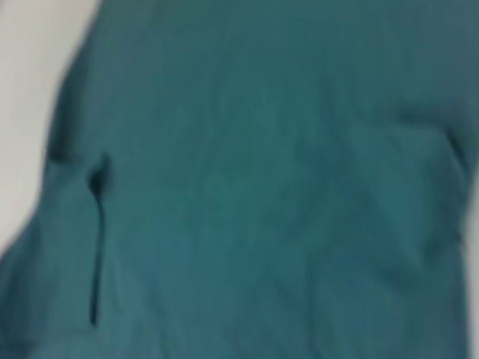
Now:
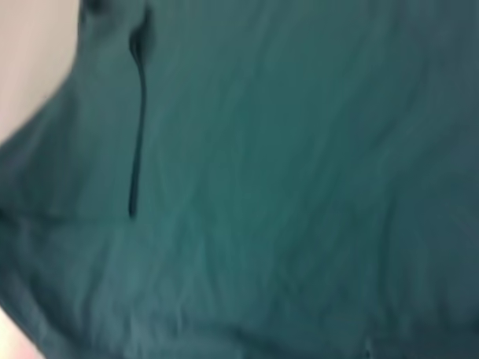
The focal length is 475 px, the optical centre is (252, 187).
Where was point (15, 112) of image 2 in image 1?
out of view
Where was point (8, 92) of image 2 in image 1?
out of view
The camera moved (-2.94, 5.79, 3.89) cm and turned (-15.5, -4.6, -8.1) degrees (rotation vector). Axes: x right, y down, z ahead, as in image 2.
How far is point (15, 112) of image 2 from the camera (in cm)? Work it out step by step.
In image 1: out of view, so can't triangulate
Depth by eye: about 57.5 cm
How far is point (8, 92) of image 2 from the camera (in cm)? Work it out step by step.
In image 1: out of view, so can't triangulate
Depth by eye: about 59.9 cm
